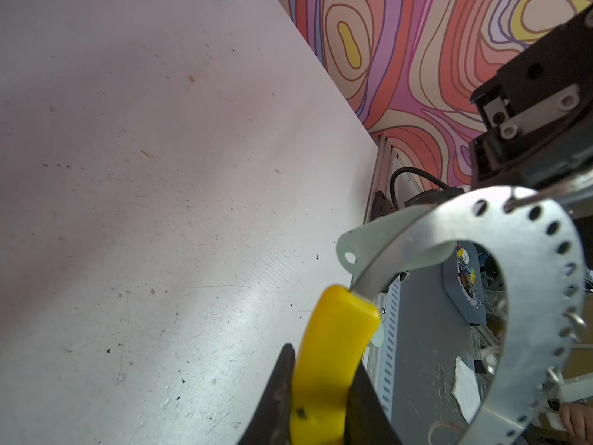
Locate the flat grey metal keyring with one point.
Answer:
[529,238]

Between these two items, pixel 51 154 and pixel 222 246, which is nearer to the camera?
pixel 51 154

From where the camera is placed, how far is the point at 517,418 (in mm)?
98

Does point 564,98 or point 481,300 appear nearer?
point 564,98

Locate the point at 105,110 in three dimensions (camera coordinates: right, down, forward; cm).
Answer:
(-16.0, -8.8, 22.3)

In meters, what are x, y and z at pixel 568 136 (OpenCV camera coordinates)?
(0.074, -0.022, 0.061)

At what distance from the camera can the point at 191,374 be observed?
20.9 cm

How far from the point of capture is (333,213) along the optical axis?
0.397 metres

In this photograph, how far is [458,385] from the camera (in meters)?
0.503

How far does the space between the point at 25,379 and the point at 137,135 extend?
17.5cm

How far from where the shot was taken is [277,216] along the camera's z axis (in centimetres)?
31.6

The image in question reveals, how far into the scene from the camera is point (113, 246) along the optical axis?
20.0cm

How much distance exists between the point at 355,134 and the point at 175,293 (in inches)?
17.88

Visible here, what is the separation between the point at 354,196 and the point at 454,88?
0.343 metres

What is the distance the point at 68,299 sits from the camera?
176 millimetres

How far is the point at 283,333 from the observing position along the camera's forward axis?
0.274 metres

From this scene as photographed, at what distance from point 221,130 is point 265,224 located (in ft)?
0.378

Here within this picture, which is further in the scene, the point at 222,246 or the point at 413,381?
the point at 413,381
